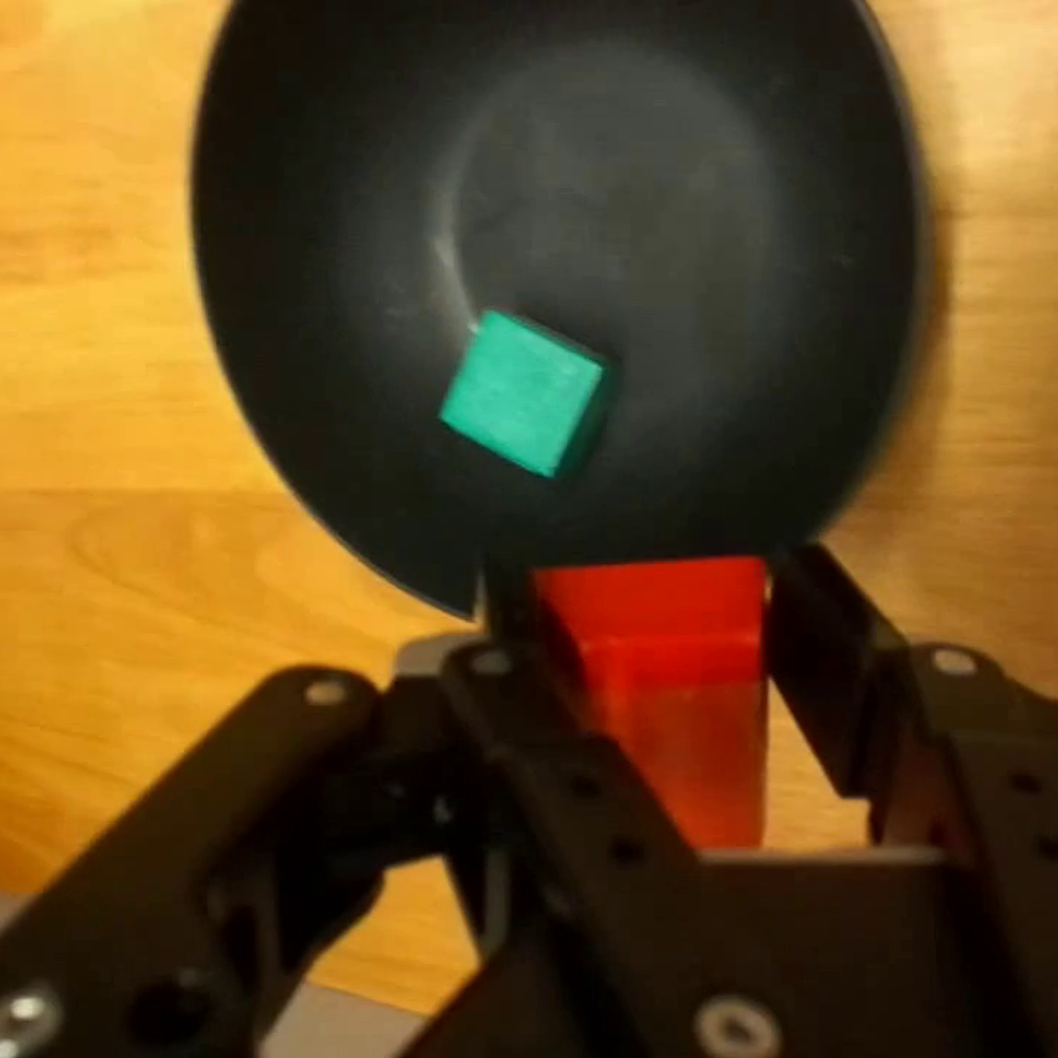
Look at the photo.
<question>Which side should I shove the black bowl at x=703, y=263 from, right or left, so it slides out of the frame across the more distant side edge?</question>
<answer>right</answer>
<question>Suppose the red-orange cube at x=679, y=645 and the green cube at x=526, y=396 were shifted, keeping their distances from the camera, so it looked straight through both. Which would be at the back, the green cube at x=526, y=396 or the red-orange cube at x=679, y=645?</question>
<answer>the green cube</answer>
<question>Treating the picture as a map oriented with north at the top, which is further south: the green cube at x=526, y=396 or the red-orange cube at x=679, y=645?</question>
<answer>the red-orange cube</answer>
